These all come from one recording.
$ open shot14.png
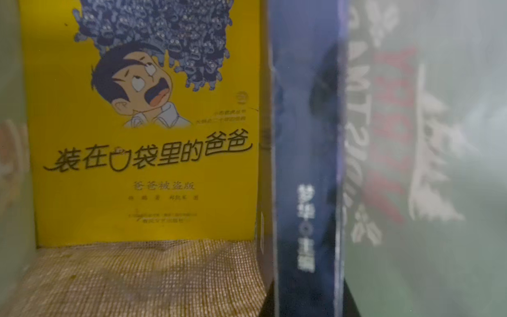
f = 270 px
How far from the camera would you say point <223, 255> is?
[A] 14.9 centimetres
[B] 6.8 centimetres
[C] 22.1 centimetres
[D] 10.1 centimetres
[C] 22.1 centimetres
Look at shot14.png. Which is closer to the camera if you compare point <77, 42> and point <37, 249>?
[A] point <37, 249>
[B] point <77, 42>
[B] point <77, 42>
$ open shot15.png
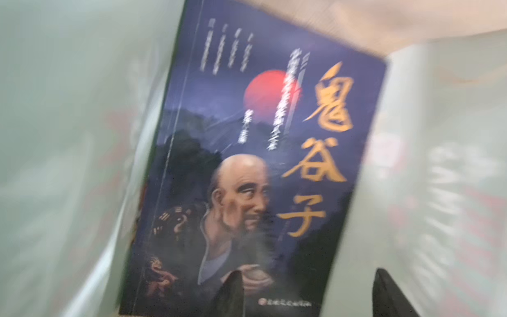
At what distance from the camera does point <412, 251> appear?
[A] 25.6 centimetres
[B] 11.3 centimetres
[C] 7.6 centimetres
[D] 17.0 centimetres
[D] 17.0 centimetres
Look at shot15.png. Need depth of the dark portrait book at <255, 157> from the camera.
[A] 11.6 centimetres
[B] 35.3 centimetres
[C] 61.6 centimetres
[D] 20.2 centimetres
[D] 20.2 centimetres
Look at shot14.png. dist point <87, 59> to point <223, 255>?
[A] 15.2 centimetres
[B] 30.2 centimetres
[A] 15.2 centimetres
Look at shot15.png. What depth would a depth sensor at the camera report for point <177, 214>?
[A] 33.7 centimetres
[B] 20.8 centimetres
[B] 20.8 centimetres
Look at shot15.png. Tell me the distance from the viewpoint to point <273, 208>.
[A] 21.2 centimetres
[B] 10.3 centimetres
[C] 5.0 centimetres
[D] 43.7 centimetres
[A] 21.2 centimetres
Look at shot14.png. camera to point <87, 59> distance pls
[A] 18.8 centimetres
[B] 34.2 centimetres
[A] 18.8 centimetres
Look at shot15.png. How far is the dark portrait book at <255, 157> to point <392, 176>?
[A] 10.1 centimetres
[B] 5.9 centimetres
[A] 10.1 centimetres
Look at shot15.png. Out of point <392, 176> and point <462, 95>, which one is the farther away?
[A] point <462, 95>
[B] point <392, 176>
[B] point <392, 176>
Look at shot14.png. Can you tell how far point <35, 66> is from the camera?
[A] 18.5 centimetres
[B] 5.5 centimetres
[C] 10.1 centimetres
[A] 18.5 centimetres
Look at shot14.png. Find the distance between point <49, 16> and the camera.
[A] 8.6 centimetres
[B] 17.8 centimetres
[B] 17.8 centimetres
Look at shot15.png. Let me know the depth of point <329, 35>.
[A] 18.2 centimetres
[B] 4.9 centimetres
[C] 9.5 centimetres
[A] 18.2 centimetres
